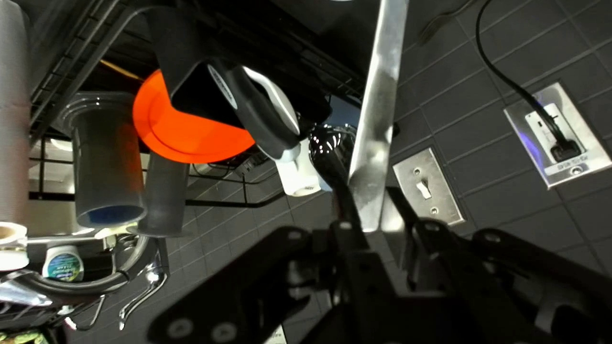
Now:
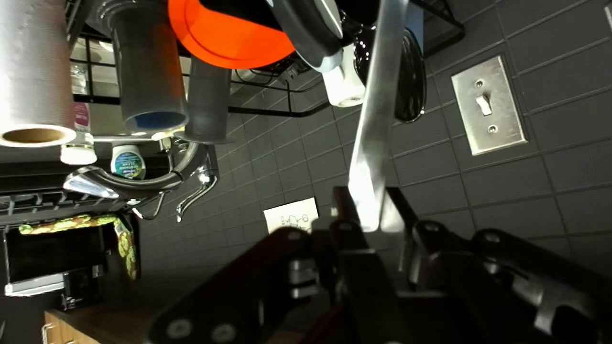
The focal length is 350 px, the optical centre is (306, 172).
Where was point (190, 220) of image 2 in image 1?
[131, 328]
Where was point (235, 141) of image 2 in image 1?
[190, 234]
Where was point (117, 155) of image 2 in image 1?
[52, 258]
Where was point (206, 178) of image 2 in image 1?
[155, 277]
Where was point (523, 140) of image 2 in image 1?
[461, 220]
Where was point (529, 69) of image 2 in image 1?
[455, 158]
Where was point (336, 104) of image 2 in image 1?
[291, 193]
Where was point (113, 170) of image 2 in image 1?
[45, 275]
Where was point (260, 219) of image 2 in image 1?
hidden
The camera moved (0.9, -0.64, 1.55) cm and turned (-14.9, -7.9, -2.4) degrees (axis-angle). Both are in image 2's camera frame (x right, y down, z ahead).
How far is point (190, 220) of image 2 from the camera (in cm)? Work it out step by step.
In image 1: (131, 328)
Lens distortion: small
Without the rotation = (131, 328) rotated by (14.9, 7.9, 2.4) degrees = (194, 217)
Parallax in x = 194 - 190 = 4 px, too small to triangulate
Depth by eye ~ 113.9 cm
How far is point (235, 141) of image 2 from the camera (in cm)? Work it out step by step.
In image 1: (190, 234)
Lens distortion: small
Without the rotation = (190, 234) rotated by (14.9, 7.9, 2.4) degrees = (242, 138)
Parallax in x = 242 - 235 = 7 px, too small to triangulate
Depth by eye ~ 89.6 cm
